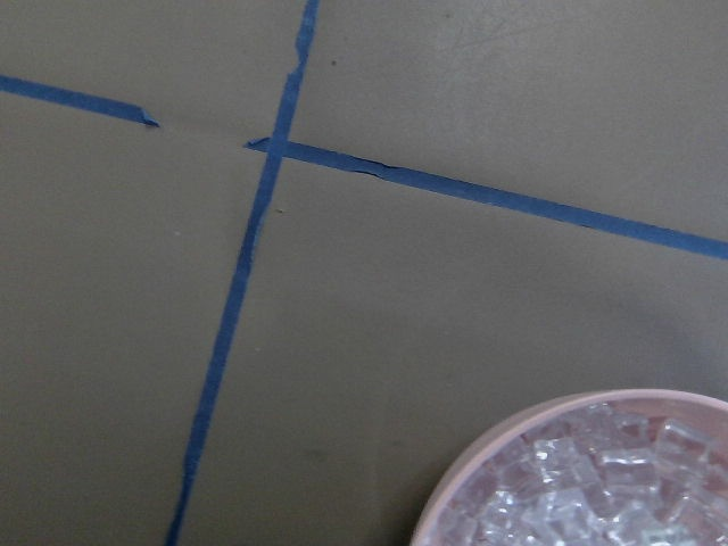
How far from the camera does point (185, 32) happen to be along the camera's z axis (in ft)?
1.054

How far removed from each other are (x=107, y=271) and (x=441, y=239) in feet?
0.661

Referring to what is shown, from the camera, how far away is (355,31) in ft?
1.049

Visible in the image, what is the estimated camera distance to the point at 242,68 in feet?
1.048

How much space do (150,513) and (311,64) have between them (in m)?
0.284

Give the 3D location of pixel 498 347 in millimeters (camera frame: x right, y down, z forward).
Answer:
(79, 45, 311)

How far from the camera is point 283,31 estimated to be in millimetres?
320

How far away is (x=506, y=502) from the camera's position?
25.2 centimetres

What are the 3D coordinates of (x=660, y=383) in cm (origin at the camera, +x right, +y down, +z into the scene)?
(17.3, 6.6, 30.9)

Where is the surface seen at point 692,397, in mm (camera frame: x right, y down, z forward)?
(132, 51, 212)

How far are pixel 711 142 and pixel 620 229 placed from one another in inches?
2.99

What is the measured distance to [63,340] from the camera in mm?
315

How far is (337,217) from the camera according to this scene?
31.5cm

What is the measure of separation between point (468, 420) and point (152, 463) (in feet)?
0.616

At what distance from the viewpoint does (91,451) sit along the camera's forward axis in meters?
0.311

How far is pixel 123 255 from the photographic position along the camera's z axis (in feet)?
1.037

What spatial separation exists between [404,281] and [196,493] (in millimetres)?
175

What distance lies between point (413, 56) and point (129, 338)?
0.790ft
